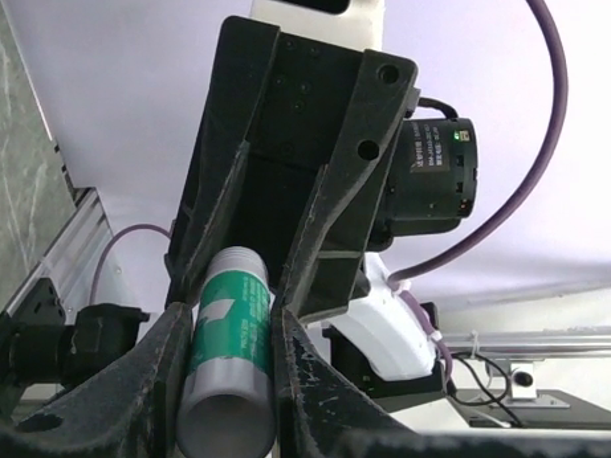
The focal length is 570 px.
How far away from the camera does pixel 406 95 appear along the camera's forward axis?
220 millimetres

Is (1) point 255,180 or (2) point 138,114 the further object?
(2) point 138,114

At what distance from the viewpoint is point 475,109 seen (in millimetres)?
752

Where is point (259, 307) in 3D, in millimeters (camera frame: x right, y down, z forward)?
(-11, 19, 138)

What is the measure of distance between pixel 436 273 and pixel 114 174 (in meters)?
0.521

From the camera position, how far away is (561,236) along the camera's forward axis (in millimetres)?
903

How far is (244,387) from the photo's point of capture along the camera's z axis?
90 mm

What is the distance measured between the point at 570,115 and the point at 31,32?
0.700 meters

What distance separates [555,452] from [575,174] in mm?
888

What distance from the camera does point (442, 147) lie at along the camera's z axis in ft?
1.020

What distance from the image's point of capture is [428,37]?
0.693 meters

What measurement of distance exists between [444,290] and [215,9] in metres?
0.566

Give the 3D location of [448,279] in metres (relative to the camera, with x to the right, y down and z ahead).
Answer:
(0.229, 0.083, 0.942)

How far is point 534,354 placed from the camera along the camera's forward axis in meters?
0.910

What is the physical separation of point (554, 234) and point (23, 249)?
751mm

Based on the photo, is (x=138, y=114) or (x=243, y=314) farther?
(x=138, y=114)

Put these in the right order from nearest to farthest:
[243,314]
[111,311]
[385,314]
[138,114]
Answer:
[243,314], [385,314], [111,311], [138,114]

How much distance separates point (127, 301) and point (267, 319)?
2.705ft

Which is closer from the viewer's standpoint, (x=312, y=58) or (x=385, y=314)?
(x=312, y=58)

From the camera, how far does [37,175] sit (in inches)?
26.29

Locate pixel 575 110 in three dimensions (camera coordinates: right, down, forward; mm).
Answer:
(352, -154, 780)

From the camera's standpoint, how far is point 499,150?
0.790m

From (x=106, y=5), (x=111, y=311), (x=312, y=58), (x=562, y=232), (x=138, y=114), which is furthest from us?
(x=562, y=232)
